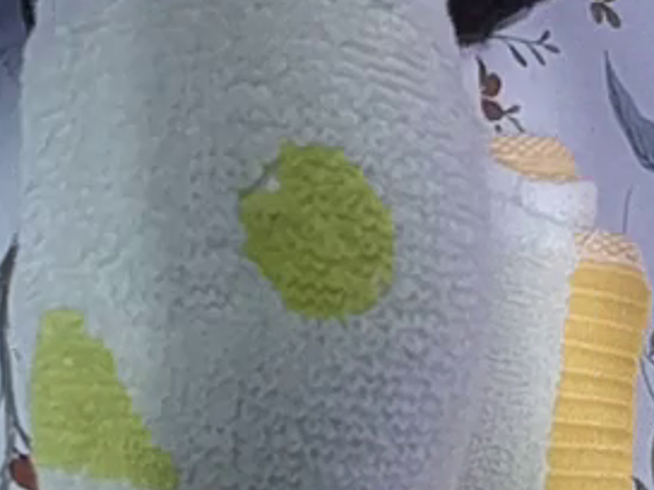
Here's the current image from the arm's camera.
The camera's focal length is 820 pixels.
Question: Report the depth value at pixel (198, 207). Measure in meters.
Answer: 0.070 m

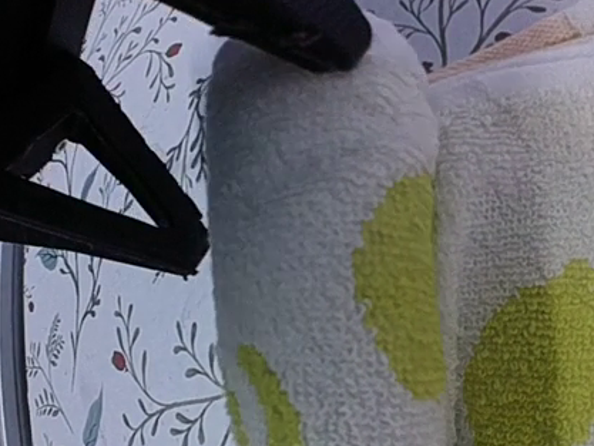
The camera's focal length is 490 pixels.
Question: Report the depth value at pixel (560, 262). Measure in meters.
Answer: 0.078 m

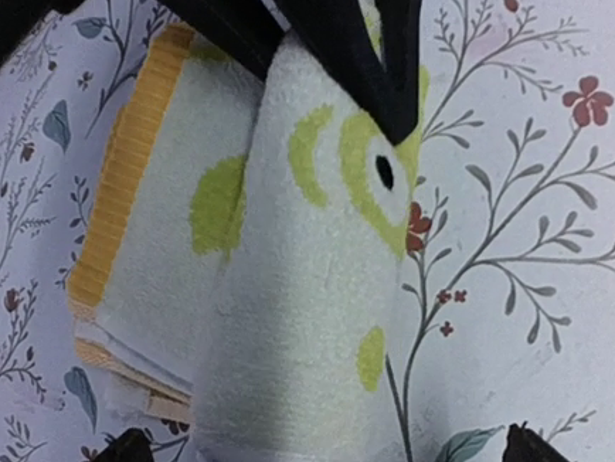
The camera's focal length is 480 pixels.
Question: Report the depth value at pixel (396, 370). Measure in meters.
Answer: 0.138 m

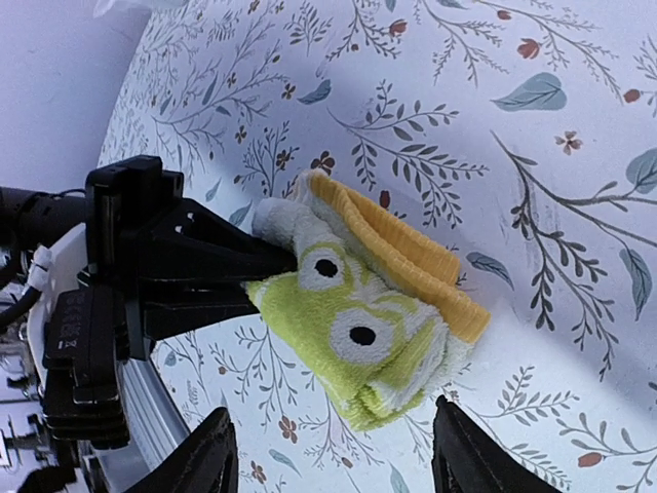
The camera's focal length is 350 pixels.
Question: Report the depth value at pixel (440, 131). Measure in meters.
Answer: 0.155 m

